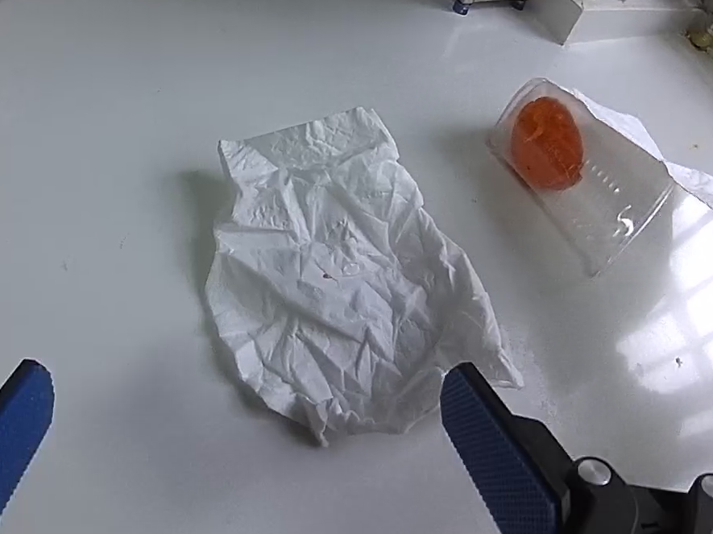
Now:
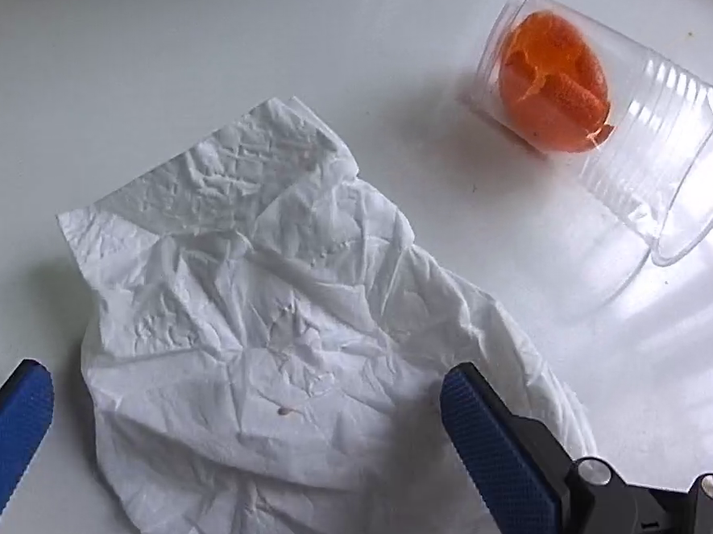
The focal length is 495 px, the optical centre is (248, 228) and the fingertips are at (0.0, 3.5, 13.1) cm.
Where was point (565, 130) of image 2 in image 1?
[546, 172]
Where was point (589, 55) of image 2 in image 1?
[574, 128]
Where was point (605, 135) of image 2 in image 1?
[573, 182]
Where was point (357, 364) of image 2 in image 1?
[374, 267]
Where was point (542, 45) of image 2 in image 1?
[545, 115]
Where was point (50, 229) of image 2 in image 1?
[205, 150]
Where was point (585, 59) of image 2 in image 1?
[571, 129]
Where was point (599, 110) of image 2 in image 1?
[573, 165]
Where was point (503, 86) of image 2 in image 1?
[513, 136]
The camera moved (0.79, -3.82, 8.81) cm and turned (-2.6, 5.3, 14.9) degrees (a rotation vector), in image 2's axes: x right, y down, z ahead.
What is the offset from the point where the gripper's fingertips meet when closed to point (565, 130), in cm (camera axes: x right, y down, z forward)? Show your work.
In image 1: (546, 172)
Lens distortion: large, but it mostly cancels out here
Corrected for the turn = (546, 172) rotated by (2.6, -5.3, -14.9) degrees = (464, 86)
Shift in x = 464 − 565 = -101 px
Pixels from centre = 464 − 248 = 216 px
Depth = (focal length × move right − pixels from centre × move ahead) / shift = (495 × 0.79 − 216 × 8.81) / (-101) = (391.05 − 1902.96) / (-101) = -1511.91 / (-101) = 15.0 cm
Right of the camera ≈ 11.5 cm
Down from the camera ≈ -3.5 cm
Offset = (right, down, depth) − fingertips = (11.5, -3.5, 15.0) − (0.0, 3.5, 13.1) = (11.5, -7.0, 1.9) cm
Would the fingertips close on that exact spot? no
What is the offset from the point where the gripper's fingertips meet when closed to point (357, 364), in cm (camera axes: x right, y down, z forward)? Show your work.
In image 1: (374, 267)
Lens distortion: small
Corrected for the turn = (374, 267) rotated by (2.6, -5.3, -14.9) degrees = (329, 217)
Shift in y = 217 − 364 = -147 px
Pixels from centre = 217 − 228 = -11 px
Depth = (focal length × move down − pixels from centre × move ahead) / shift = (495 × (-3.82) − (-11) × 8.81) / (-147) = (-1890.9 − (-96.91)) / (-147) = -1793.99 / (-147) = 12.2 cm
Right of the camera ≈ 2.8 cm
Down from the camera ≈ 3.5 cm
Offset = (right, down, depth) − fingertips = (2.8, 3.5, 12.2) − (0.0, 3.5, 13.1) = (2.8, 0.0, -0.9) cm
Would the fingertips close on that exact spot? maybe
